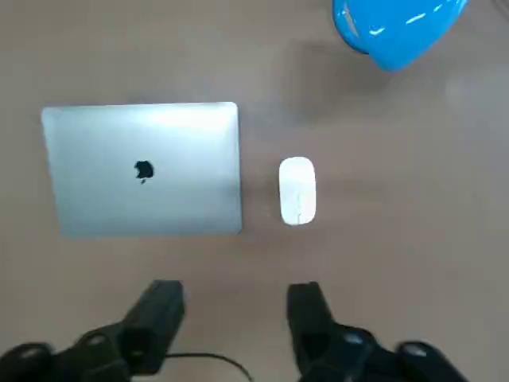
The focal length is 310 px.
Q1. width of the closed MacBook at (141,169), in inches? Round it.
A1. The closed MacBook at (141,169): about 8 in.

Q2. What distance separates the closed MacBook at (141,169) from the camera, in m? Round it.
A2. 0.49 m from the camera.

